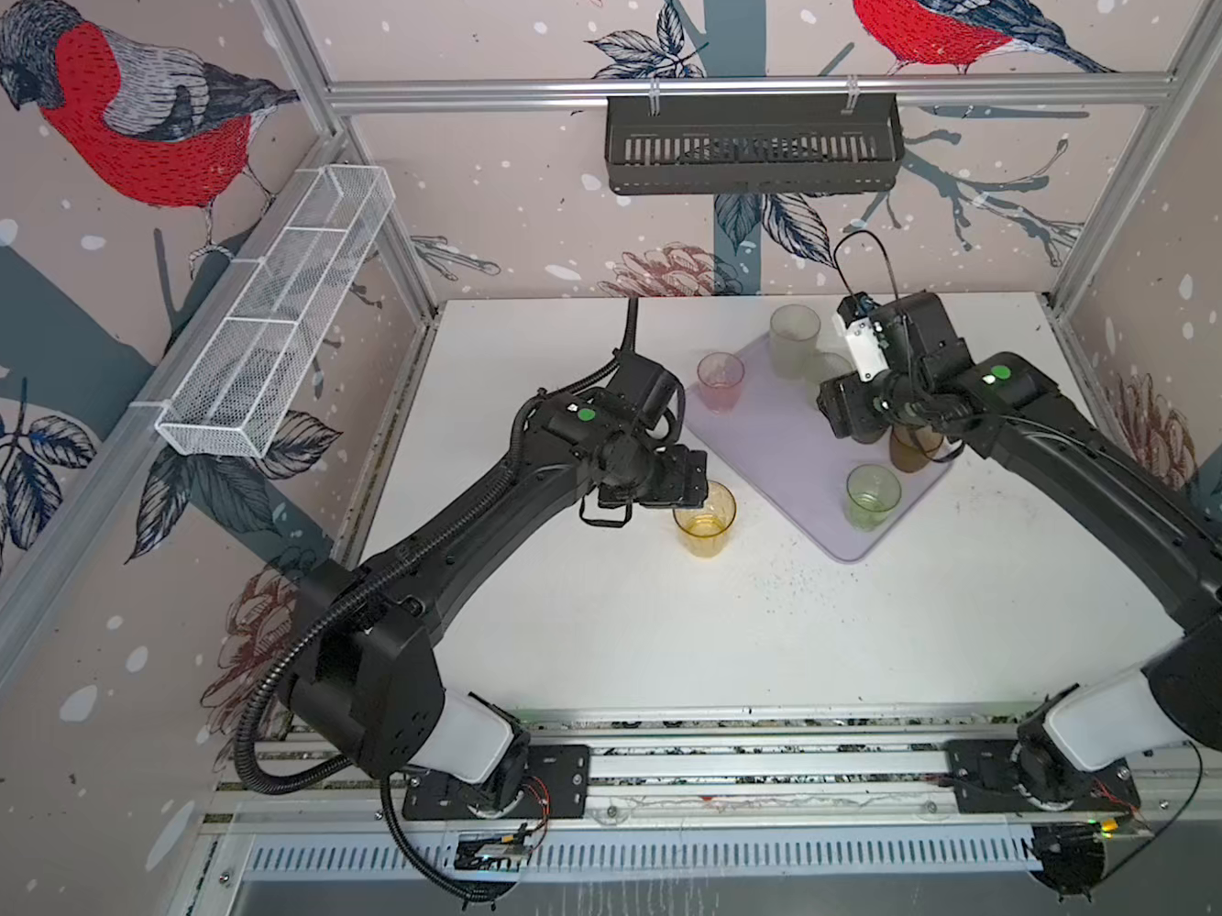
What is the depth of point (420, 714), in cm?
44.5
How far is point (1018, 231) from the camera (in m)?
1.159
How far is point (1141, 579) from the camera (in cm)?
47.2
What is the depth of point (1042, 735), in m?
0.652
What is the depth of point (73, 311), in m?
0.602
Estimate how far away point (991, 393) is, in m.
0.549
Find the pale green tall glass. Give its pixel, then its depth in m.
(792, 325), 1.058 m
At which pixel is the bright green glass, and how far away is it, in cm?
(873, 493), 95.8 cm
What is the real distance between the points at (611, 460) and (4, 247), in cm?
51.9
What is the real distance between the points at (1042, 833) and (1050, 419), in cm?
52.4
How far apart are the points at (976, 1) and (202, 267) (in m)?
1.004
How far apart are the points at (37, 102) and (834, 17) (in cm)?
84.7
